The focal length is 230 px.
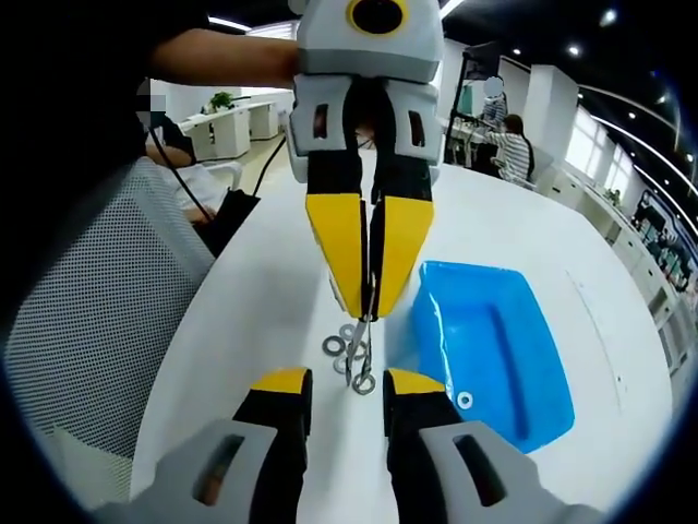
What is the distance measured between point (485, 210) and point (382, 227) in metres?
0.435

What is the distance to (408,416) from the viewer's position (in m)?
0.067

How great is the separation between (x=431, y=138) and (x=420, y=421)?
0.394ft

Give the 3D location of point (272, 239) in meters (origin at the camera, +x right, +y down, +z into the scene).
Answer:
(-0.100, -0.035, 0.283)

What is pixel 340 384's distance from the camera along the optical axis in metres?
0.162

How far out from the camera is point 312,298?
0.221 metres

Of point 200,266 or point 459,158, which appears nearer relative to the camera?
point 200,266

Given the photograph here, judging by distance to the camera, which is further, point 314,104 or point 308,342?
point 308,342

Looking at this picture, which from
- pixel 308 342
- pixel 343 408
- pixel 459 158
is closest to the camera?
pixel 343 408

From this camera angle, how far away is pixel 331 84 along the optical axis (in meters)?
0.095

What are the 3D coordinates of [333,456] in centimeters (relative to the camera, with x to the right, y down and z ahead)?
(-1.2, 13.1, 11.9)

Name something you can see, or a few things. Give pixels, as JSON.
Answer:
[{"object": "tweezers", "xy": [364, 326]}]

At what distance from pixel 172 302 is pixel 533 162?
2.210m

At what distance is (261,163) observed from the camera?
2.533m

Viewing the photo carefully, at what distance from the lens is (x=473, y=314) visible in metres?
0.216

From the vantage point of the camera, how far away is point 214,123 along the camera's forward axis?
238.9cm

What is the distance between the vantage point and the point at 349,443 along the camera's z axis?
128 millimetres

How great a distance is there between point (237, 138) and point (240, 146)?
0.551 feet
